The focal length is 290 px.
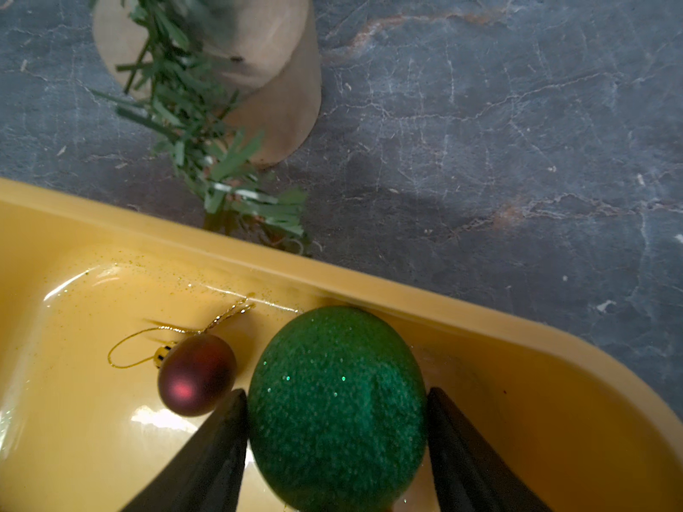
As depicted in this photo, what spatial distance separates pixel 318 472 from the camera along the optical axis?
2.89 inches

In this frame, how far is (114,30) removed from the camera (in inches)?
3.66

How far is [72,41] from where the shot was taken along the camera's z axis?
0.156 m

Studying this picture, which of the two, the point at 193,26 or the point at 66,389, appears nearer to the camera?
the point at 193,26

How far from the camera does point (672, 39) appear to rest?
0.472ft

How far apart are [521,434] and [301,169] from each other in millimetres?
142

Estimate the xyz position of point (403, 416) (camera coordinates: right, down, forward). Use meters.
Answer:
(0.016, 0.039, 0.077)

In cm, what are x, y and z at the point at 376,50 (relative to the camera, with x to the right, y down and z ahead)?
(1.8, -10.0, 14.8)

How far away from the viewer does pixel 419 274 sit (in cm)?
13.4

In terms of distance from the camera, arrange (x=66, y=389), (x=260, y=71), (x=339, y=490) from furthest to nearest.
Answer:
(x=66, y=389) → (x=260, y=71) → (x=339, y=490)

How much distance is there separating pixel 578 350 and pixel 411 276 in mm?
74

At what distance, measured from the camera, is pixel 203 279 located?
0.131 metres

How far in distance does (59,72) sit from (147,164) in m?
0.075

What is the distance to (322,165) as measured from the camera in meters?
0.142

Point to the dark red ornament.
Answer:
(196, 375)

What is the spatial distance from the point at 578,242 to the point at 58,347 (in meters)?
0.242

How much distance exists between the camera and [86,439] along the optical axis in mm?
125

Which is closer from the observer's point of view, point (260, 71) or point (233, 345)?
point (260, 71)
